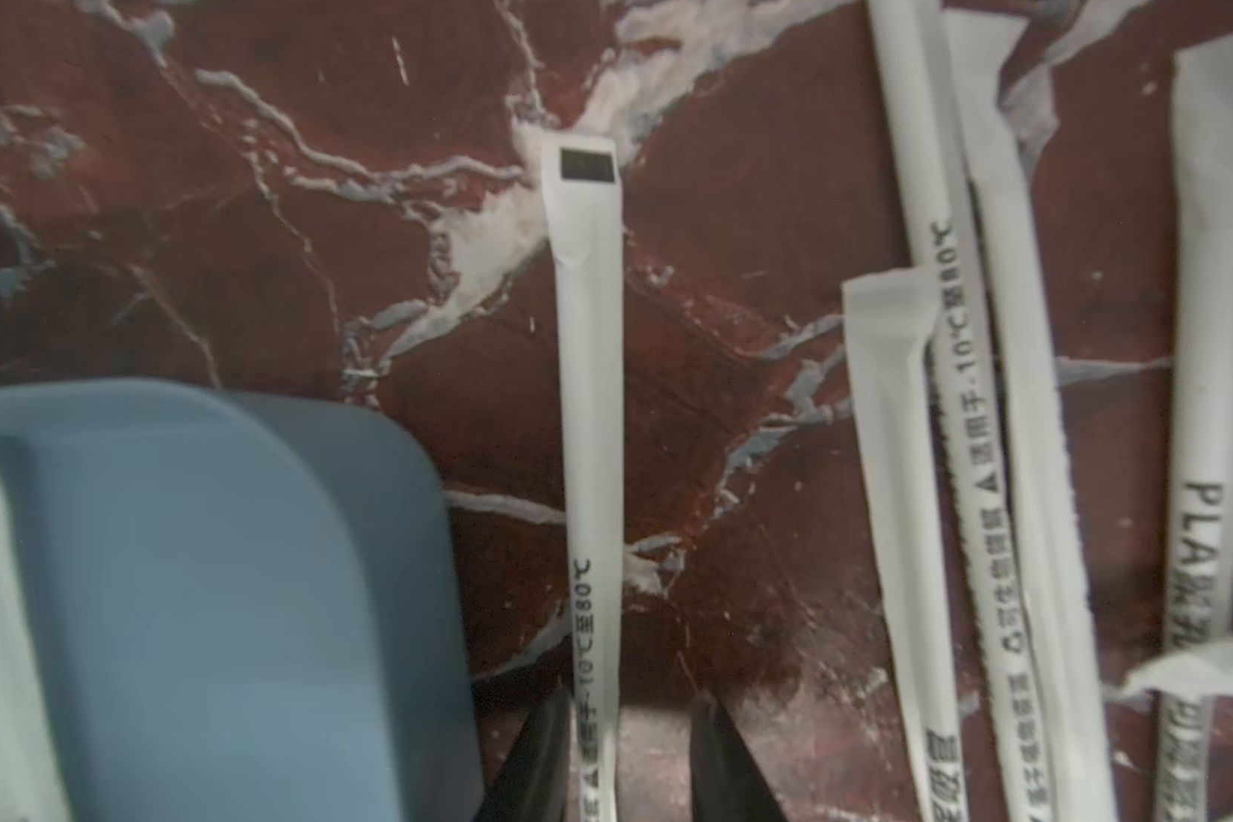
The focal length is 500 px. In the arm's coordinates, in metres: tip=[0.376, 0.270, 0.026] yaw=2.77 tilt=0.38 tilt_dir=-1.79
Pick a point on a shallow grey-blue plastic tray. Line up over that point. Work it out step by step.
Shallow grey-blue plastic tray: pixel (231, 527)
Where the gripper would land: (631, 683)
Offset right in the picture: about -0.085 m
Offset up in the picture: about 0.030 m
Picture right, in the arm's axes = (cos(yaw), sin(yaw)) = (cos(2.77), sin(2.77)) = (-0.932, 0.363)
Picture up, in the arm's axes = (-sin(yaw), cos(yaw)) = (-0.363, -0.932)
Move = offset right * picture right + offset up * picture up = -0.085 * (-0.932, 0.363) + 0.030 * (-0.363, -0.932) = (0.068, -0.059) m
New position = tip + move = (0.376, 0.270) + (0.068, -0.059) = (0.444, 0.211) m
Length of the move = sqrt(0.068^2 + (-0.059)^2) = 0.090 m
Lined up before moving (within 0.02 m)? 0.090 >= 0.02, so no
